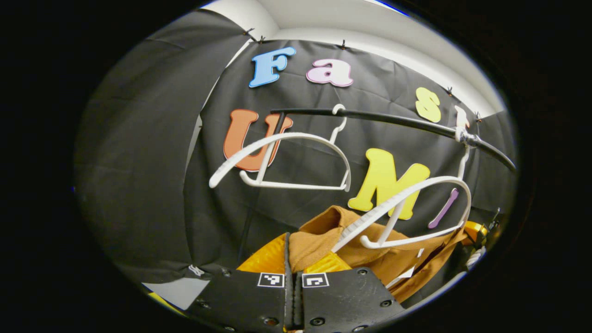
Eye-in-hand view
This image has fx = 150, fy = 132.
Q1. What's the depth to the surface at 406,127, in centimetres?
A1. 48.5 centimetres

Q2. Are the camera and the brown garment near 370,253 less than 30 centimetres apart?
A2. yes

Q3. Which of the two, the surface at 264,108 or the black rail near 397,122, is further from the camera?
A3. the surface at 264,108

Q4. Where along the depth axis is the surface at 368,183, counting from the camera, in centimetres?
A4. 50.4 centimetres

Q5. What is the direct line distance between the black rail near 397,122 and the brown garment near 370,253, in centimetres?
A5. 21.7 centimetres

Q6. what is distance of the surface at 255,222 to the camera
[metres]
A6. 0.596 metres

